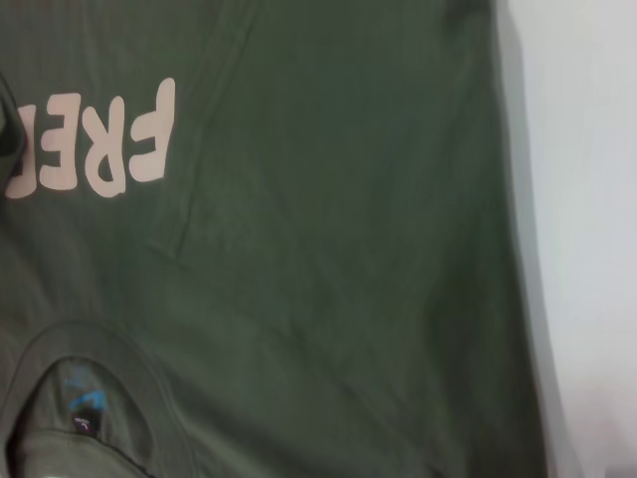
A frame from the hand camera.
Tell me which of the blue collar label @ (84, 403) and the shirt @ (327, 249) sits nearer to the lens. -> the shirt
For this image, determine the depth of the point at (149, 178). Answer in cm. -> 30.5 centimeters
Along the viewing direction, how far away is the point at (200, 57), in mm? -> 284 millimeters
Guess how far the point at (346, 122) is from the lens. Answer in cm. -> 23.5 centimeters
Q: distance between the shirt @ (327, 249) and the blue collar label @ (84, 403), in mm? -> 188 millimeters
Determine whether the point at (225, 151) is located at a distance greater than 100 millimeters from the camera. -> yep
